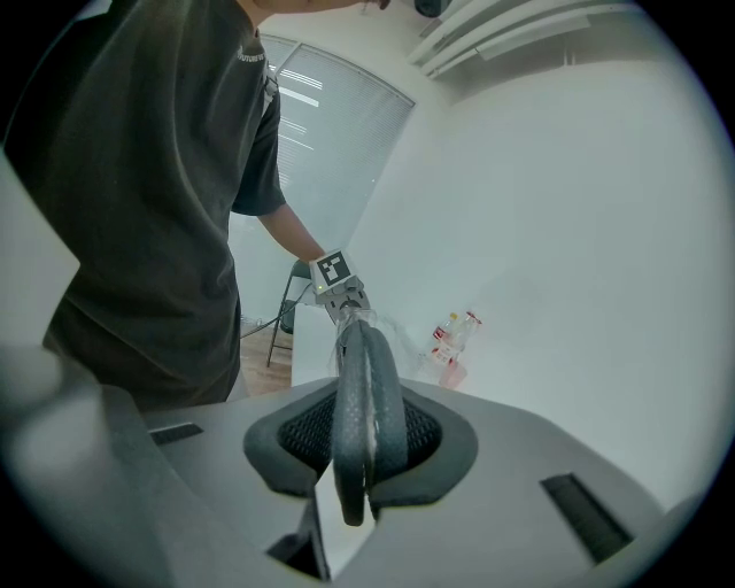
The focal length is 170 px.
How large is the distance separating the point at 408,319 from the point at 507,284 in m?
0.518

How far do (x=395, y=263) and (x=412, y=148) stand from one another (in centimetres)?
103.7

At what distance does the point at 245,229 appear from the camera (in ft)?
3.895

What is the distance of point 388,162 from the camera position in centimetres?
124.3

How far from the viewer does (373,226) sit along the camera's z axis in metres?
1.406

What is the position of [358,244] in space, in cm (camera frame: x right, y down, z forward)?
(-5.5, -42.3, 148.8)

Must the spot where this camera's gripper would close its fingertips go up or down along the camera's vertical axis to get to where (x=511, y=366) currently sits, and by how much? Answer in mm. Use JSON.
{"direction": "down", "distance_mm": 190}

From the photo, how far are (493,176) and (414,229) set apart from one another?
21.09 inches

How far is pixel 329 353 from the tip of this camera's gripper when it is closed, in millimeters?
458

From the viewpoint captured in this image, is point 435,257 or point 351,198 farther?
point 351,198

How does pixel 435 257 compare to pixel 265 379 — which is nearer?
pixel 435 257

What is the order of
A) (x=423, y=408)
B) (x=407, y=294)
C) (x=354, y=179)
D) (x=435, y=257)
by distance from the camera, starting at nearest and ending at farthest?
(x=423, y=408) → (x=435, y=257) → (x=407, y=294) → (x=354, y=179)

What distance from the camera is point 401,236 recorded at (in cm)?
112.9

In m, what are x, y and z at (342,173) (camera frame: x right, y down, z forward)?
(-0.179, -0.949, 1.229)

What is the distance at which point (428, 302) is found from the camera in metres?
0.830

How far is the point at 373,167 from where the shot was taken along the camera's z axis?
1.250 m

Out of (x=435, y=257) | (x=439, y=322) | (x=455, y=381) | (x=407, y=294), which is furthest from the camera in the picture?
(x=407, y=294)

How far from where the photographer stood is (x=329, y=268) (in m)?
0.317

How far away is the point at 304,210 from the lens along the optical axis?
1282 millimetres

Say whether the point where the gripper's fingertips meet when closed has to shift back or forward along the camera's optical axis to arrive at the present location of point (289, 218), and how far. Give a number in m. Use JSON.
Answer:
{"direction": "forward", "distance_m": 0.262}

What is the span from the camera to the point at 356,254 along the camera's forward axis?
5.013 ft

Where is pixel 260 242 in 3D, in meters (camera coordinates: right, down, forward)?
(-0.859, -0.403, 1.265)

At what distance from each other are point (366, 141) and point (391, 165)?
282 mm

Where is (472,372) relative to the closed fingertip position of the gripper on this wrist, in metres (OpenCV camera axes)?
(0.406, 0.247, 0.444)

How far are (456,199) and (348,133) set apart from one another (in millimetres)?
1029

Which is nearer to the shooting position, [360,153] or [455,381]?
[455,381]

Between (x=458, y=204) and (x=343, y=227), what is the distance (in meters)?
0.922
